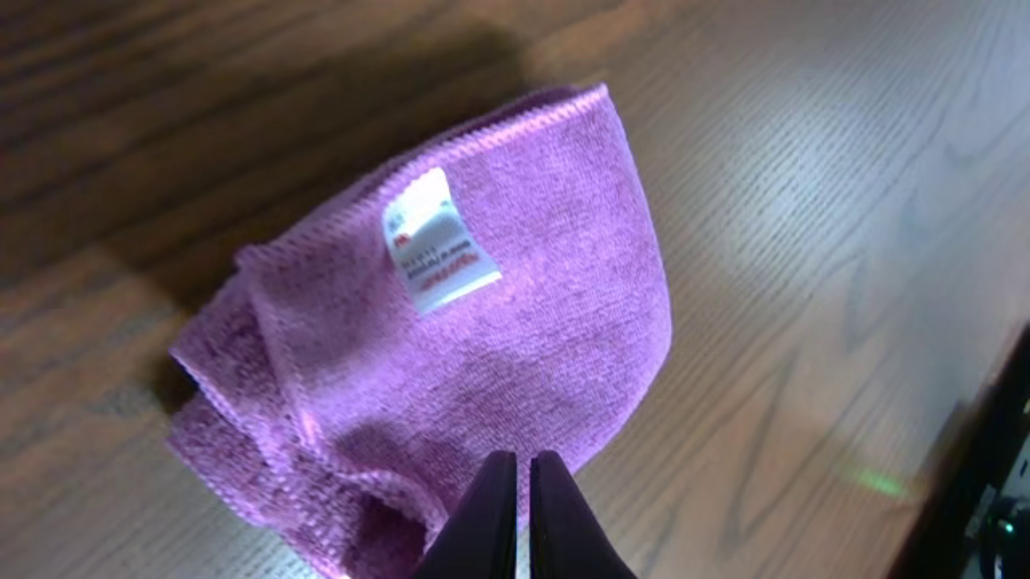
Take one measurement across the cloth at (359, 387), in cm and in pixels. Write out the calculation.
Real size ≈ 14.1 cm
Edge pixels: (197, 470), (655, 238)
Apparent size = sqrt((655 - 197)^2 + (470 - 238)^2) = 513 px
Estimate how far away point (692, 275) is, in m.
0.245
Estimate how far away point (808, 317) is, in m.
0.291
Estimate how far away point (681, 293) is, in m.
0.242
